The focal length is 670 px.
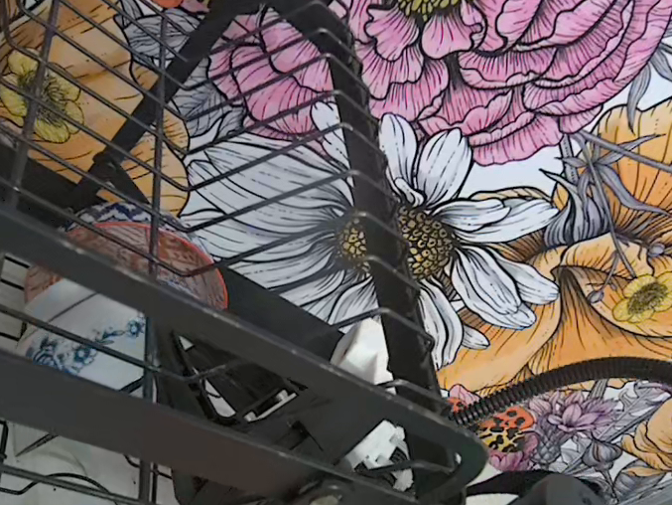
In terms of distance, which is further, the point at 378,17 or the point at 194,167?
the point at 194,167

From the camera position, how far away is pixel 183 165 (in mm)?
536

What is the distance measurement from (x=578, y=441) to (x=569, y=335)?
0.187m

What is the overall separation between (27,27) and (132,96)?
74 mm

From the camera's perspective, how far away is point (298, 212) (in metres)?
0.566

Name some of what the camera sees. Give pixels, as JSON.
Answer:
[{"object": "orange-white bowl", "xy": [126, 255]}, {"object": "blue-white floral bowl", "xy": [83, 334]}]

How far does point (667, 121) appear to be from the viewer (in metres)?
0.529

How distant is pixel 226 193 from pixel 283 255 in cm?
7.3

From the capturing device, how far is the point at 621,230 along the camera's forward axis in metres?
0.589

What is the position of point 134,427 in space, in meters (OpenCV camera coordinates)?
(-0.041, 0.034, 0.135)

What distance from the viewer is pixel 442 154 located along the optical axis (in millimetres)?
539

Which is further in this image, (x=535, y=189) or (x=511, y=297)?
(x=511, y=297)

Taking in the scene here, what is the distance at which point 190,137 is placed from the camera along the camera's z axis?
52.3 cm

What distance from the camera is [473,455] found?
165 millimetres

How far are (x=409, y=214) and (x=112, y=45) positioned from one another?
9.85 inches

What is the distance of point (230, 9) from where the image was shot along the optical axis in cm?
36.3

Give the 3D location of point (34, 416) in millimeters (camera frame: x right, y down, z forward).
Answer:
(-58, 30, 125)

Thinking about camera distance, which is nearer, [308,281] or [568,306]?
[308,281]
